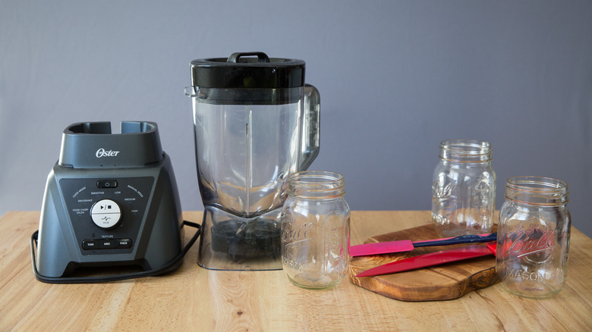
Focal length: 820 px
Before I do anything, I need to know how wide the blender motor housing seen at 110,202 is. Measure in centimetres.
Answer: 17.3 cm.
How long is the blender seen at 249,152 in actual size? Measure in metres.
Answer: 0.275 m.
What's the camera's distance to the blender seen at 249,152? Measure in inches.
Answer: 40.3 in.
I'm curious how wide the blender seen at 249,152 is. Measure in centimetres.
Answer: 14.8 cm.
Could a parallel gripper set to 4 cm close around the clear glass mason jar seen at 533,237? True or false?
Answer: False.
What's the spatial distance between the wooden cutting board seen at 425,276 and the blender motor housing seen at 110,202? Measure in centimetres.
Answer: 38.1 cm.
